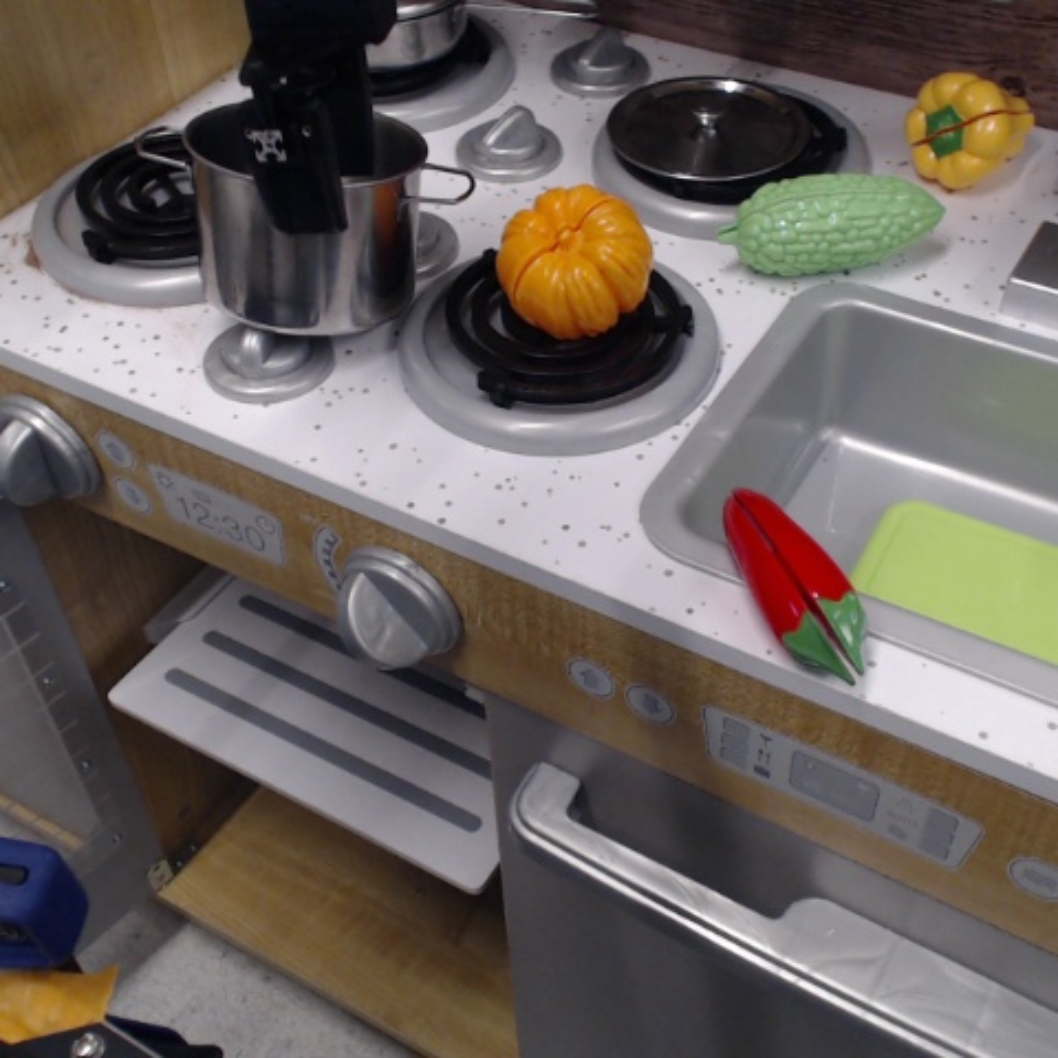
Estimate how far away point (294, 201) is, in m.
0.481
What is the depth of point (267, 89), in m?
0.439
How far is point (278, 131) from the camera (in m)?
0.445
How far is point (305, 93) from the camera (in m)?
0.470
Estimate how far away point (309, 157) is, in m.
0.460
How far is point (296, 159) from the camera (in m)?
0.461
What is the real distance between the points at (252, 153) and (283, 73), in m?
0.033
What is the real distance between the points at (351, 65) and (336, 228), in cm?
7.2
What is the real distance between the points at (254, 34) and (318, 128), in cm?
4.2
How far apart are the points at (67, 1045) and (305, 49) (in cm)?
32.2
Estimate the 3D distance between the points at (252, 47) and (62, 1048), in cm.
32.8
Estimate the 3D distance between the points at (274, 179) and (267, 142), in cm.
2.9
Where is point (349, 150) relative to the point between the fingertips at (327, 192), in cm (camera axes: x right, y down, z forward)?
0.5, -2.1, 1.8
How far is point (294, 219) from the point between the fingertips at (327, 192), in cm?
3.3
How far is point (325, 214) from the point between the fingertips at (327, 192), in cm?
3.3
